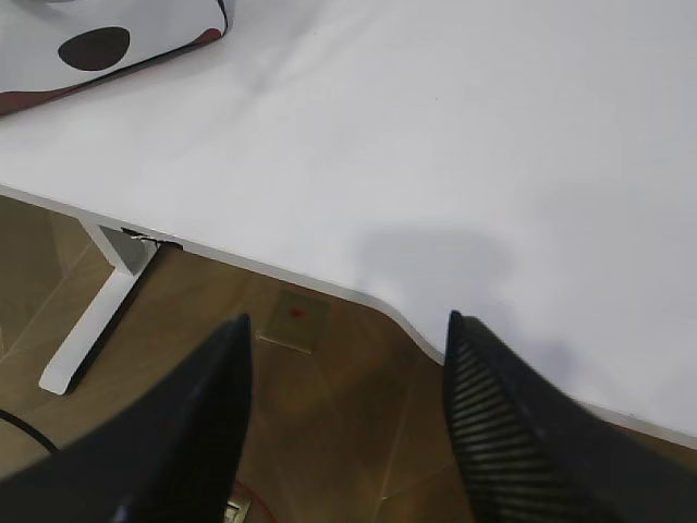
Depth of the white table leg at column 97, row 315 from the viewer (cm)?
The depth is 124.2 centimeters.
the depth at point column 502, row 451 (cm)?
8.4 centimeters from the camera.
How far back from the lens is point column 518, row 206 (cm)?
The depth is 37.8 centimeters.
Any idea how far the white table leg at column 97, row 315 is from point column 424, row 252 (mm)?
Estimated: 1099 millimeters.
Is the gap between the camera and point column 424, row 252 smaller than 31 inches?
yes
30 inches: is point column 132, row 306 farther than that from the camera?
yes
